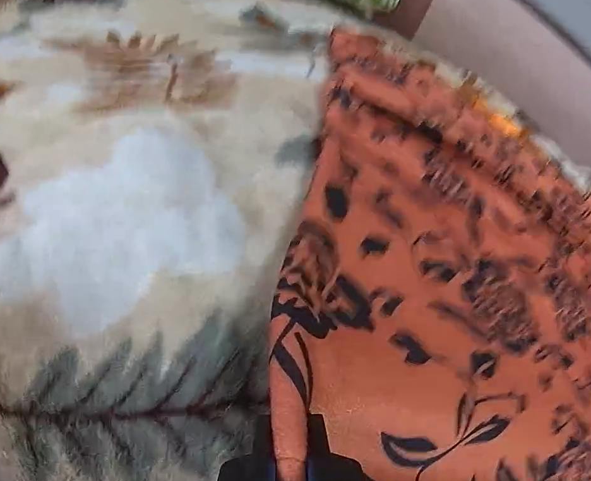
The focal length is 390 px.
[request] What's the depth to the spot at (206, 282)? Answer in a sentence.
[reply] The spot at (206, 282) appears at a camera distance of 152 mm.
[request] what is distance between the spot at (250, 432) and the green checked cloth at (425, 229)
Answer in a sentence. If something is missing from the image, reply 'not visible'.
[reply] not visible
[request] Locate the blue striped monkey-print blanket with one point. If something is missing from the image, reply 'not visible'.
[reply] not visible
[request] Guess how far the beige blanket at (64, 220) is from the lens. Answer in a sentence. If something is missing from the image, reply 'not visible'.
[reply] The picture puts the beige blanket at (64, 220) at a depth of 145 mm.
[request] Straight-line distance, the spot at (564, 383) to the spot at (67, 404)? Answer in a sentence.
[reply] The spot at (564, 383) and the spot at (67, 404) are 289 mm apart.
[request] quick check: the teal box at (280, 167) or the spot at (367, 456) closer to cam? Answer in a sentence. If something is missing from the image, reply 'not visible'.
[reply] not visible
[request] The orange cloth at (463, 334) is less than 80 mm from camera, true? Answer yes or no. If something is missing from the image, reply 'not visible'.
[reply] no
